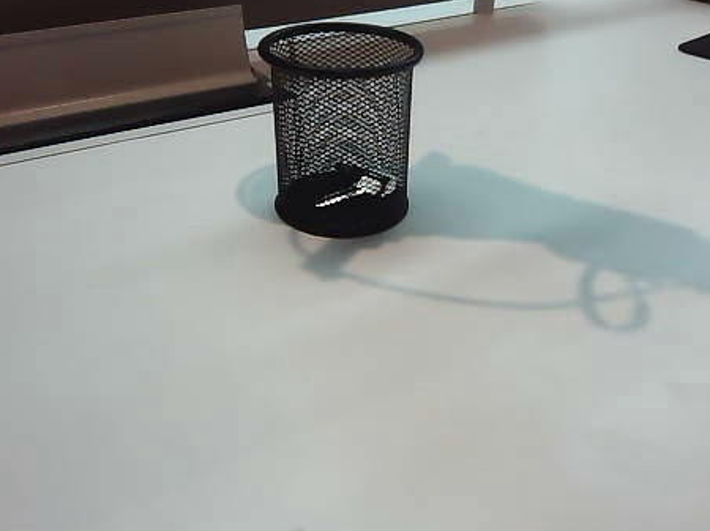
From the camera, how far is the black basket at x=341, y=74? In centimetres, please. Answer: 36.6cm.
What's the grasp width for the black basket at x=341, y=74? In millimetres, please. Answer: 75mm.
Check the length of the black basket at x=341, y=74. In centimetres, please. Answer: 12.4cm.
